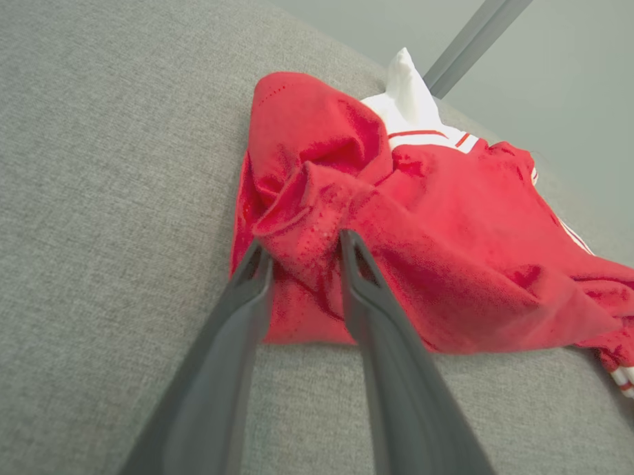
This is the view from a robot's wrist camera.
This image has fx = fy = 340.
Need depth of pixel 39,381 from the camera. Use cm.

about 9.1 cm

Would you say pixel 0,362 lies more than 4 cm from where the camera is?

yes

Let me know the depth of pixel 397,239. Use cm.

about 12.6 cm

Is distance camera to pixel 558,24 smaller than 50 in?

yes

